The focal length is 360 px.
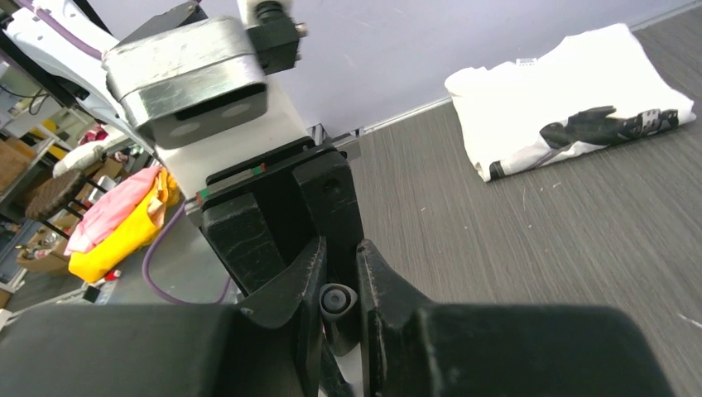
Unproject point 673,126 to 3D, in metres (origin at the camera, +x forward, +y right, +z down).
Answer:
(0.396, 0.365, -0.086)

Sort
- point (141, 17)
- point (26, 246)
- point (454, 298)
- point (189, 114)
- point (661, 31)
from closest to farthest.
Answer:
point (189, 114), point (454, 298), point (661, 31), point (141, 17), point (26, 246)

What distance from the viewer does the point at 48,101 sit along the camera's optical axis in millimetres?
661

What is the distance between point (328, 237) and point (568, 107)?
0.448 meters

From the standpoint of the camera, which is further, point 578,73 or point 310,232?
point 578,73

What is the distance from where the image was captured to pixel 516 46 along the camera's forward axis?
64.2cm

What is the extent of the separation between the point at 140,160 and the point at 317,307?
12.519ft

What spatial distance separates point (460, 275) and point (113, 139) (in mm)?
1307

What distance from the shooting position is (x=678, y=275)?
319mm

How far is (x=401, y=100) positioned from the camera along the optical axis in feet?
2.385

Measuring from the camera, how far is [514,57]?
65.4cm

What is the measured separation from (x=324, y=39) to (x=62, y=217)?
2231 mm

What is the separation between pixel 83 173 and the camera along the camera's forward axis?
193.7 cm

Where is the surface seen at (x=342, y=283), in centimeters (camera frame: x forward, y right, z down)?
(15.6, -0.2, 3.5)

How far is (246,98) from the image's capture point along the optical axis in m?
0.113

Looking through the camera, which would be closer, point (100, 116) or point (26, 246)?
point (100, 116)

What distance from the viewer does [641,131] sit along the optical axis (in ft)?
1.318

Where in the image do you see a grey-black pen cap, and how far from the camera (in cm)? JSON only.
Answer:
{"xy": [338, 302], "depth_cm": 11.3}
